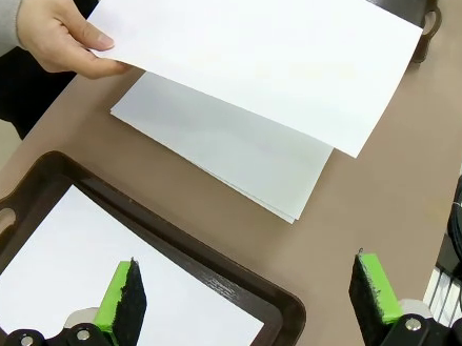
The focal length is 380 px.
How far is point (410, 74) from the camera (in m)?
0.613
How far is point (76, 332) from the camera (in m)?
0.101
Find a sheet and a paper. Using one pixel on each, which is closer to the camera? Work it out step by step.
Sheet: at (272, 162), depth ≈ 51.3 cm
Paper: at (197, 334), depth ≈ 40.6 cm
Depths: 40.6 < 51.3
Closer: paper
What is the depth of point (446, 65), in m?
0.636
